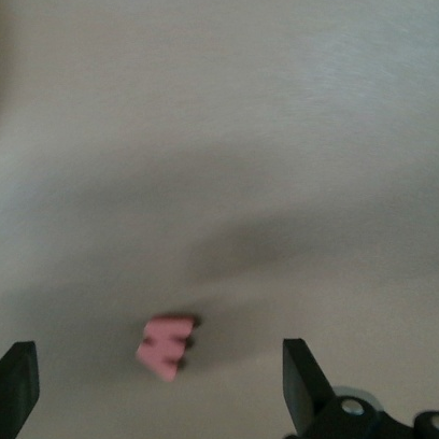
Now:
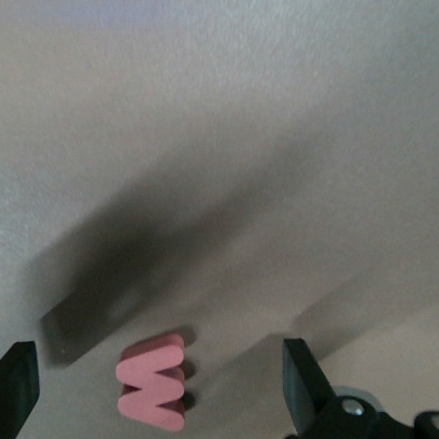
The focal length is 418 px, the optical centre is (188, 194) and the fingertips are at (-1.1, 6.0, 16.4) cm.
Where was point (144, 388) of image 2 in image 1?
[157, 346]
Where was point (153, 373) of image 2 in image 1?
[167, 338]
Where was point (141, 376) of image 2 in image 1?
[158, 338]
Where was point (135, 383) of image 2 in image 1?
[153, 341]
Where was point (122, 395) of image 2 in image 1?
[141, 346]
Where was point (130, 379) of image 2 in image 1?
[150, 338]
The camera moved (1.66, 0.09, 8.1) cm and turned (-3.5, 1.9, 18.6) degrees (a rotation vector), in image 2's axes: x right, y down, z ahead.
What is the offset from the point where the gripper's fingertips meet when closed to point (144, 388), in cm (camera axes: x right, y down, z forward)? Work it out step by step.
Same point in image 1: (157, 346)
Lens distortion: small
Without the rotation = (157, 346) rotated by (3.5, -1.9, -18.6) degrees = (189, 322)
Disparity in y = 322 - 388 = -66 px
Pixels from centre = 322 - 194 = 128 px
Depth = (focal length × move down - pixels from centre × move ahead) / disparity = (418 × 0.09 - 128 × 8.1) / (-66) = (37.62 - 1036.8) / (-66) = -999.18 / (-66) = 15.1 cm
Right of the camera = (x - centre x) × depth / focal length = (144 - 188) × 15.1 / 418 = -1.6 cm
Down from the camera = (y - centre y) × depth / focal length = (388 - 194) × 15.1 / 418 = 7.0 cm
Offset = (right, down, depth) - fingertips = (-1.6, 7.0, 15.1) - (-1.1, 6.0, 16.4) = (-0.5, 1.0, -1.3) cm
Is that point where the fingertips would close? maybe
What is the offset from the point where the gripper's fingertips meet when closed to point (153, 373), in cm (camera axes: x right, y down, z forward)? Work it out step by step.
Same point in image 1: (167, 338)
Lens distortion: small
Without the rotation = (167, 338) rotated by (3.5, -1.9, -18.6) degrees = (196, 312)
Disparity in y = 312 - 373 = -61 px
Pixels from centre = 312 - 194 = 118 px
Depth = (focal length × move down - pixels from centre × move ahead) / disparity = (418 × 0.09 - 118 × 8.1) / (-61) = (37.62 - 955.8) / (-61) = -918.18 / (-61) = 15.1 cm
Right of the camera = (x - centre x) × depth / focal length = (153 - 188) × 15.1 / 418 = -1.3 cm
Down from the camera = (y - centre y) × depth / focal length = (373 - 194) × 15.1 / 418 = 6.5 cm
Offset = (right, down, depth) - fingertips = (-1.3, 6.5, 15.1) - (-1.1, 6.0, 16.4) = (-0.2, 0.5, -1.3) cm
Is that point where the fingertips would close? yes
